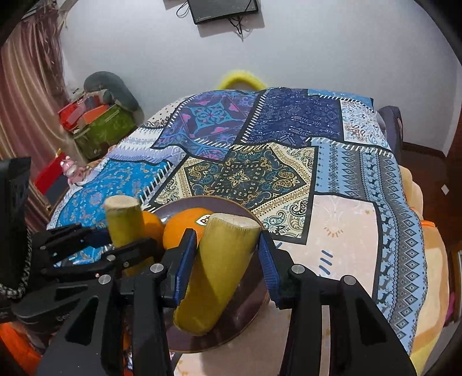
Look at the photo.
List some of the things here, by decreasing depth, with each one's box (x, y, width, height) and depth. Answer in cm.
green box: [73, 105, 62, 55]; 109.5 cm
yellow chair: [217, 71, 51, 20]; 100.0 cm
patchwork tablecloth: [49, 88, 378, 265]; 24.7 cm
orange fruit: [163, 208, 50, 42]; 16.6 cm
brown plate: [153, 196, 116, 157]; 14.2 cm

